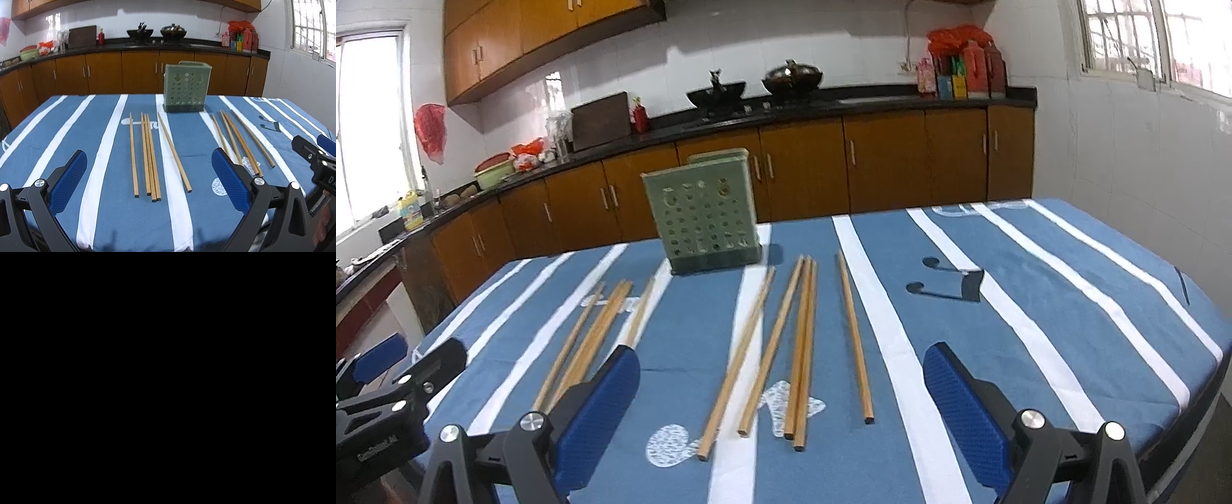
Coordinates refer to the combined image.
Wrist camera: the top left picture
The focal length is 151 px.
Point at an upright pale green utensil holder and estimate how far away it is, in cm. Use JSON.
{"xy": [185, 90], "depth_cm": 42.2}
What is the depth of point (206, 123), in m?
0.394
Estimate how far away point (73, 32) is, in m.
1.690
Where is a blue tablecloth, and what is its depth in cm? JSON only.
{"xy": [106, 222], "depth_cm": 15.5}
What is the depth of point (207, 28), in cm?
185.6
